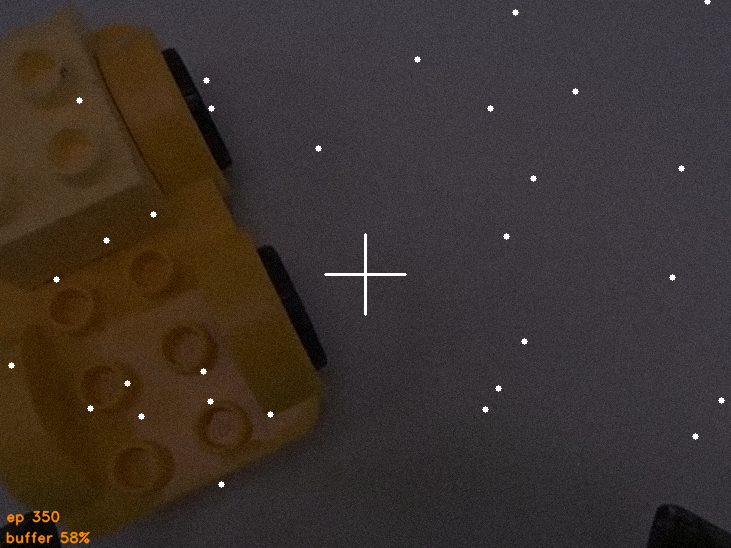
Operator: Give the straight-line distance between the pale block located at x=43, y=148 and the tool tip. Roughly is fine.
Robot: about 0.08 m
